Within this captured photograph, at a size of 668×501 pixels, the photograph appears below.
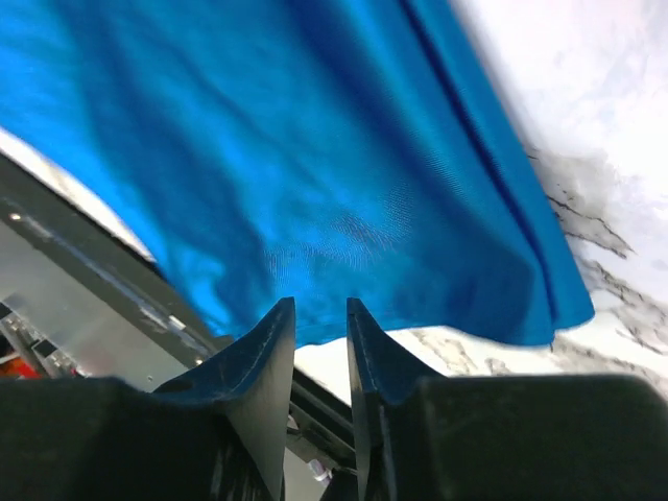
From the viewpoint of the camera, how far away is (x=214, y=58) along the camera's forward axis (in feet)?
0.520

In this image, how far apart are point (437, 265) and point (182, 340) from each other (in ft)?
0.944

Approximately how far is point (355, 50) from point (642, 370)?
151mm

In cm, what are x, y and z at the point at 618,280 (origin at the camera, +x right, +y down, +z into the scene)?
(9.3, 0.9, 13.4)

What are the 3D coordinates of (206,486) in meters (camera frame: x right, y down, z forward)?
(-0.019, 0.035, 0.060)

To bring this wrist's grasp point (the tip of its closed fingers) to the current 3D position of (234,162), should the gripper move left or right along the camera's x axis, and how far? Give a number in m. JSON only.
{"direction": "left", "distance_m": 0.042}

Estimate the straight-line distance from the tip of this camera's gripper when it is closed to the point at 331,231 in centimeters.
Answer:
4.7

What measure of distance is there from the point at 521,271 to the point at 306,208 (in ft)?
0.305

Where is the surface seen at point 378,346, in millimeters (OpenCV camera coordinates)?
(10, 22, 97)

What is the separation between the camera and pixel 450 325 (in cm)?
17.5

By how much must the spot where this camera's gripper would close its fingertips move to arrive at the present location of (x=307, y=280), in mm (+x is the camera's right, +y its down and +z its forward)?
(-9, -5, 68)

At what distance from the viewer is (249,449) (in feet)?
0.250

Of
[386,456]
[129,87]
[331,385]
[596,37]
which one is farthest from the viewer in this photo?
[331,385]

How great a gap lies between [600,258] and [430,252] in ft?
0.188

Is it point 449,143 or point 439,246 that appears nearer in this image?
point 449,143

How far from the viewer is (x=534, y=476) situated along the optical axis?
0.096ft

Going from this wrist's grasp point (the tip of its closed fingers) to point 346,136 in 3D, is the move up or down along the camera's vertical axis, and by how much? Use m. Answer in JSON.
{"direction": "up", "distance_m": 0.062}

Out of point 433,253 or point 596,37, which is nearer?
point 596,37

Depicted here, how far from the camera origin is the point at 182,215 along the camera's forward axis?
0.244 metres

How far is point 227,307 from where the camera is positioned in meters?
0.278

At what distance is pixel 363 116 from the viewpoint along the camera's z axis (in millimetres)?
140

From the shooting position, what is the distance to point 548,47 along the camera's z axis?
0.107 m

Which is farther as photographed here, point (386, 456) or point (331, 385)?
point (331, 385)

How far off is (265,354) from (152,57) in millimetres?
150

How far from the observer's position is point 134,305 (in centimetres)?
38.4

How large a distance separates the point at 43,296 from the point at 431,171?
618 mm

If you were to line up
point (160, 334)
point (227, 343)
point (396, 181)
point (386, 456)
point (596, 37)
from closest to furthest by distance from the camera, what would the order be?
point (386, 456), point (596, 37), point (396, 181), point (227, 343), point (160, 334)
